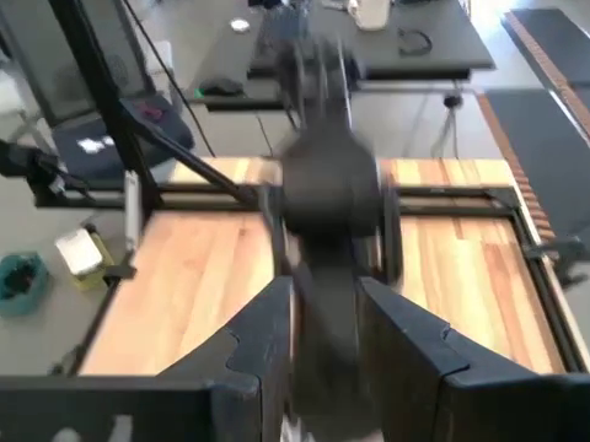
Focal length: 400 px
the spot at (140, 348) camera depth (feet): 2.1
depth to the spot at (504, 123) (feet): 8.4
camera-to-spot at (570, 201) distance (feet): 6.7
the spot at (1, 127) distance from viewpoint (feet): 9.3
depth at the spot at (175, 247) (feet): 2.6
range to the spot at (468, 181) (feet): 2.8
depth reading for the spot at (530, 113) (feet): 8.6
